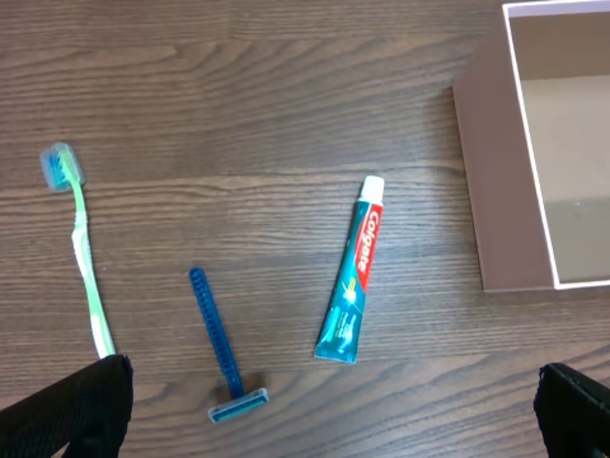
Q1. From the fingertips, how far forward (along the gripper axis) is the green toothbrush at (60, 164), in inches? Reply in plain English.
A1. The approach depth from the fingertips to the green toothbrush at (60, 164) is about 9.6in.

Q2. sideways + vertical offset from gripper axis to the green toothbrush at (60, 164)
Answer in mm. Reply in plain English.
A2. The alignment correction needed for the green toothbrush at (60, 164) in gripper coordinates is 219mm left and 24mm down.

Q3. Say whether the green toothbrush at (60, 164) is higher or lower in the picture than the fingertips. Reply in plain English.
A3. In the picture, the green toothbrush at (60, 164) appears higher than the fingertips.

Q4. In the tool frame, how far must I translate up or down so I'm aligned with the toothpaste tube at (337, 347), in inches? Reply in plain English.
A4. In the end effector's frame, the vertical correction needed to align with the toothpaste tube at (337, 347) is 5.8in down.

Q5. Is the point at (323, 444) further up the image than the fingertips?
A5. No.

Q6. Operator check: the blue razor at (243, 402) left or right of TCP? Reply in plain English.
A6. The blue razor at (243, 402) lies to the gripper's left.

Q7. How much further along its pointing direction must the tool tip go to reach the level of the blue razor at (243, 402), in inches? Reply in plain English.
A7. The approach-axis offset between the TCP and the blue razor at (243, 402) is 5.6in.

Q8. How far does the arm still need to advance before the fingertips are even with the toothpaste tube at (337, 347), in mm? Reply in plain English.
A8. The approach-axis offset between the TCP and the toothpaste tube at (337, 347) is 172mm.

